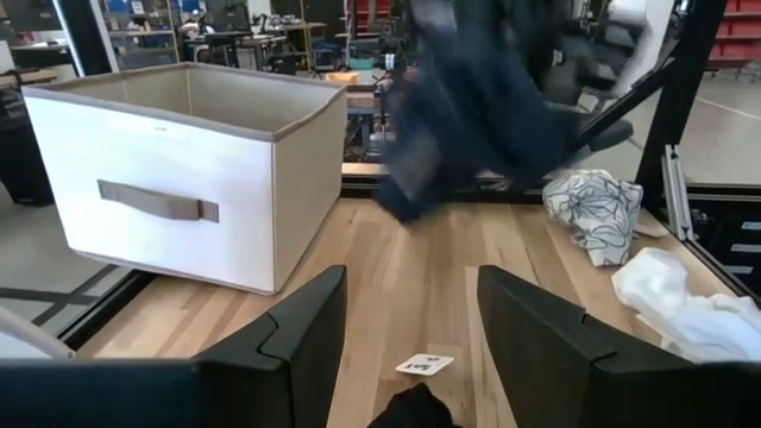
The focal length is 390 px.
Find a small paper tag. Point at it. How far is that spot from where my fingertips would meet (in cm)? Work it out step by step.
Where the fingertips would meet: at (418, 285), depth ≈ 11.0 cm
Small paper tag: at (425, 365), depth ≈ 37.4 cm
Ahead = object depth − fingertip depth = 37.4 − 11.0 = 26.4 cm
Right of the fingertips ≈ 3.1 cm
Down from the fingertips ≈ 12.4 cm
Straight-line distance = √(ahead² + right² + down²) = √(26.4² + 3.1² + 12.4²) = 29.3 cm
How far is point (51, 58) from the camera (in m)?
2.80
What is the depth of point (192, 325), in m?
0.43
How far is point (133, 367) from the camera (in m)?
0.03
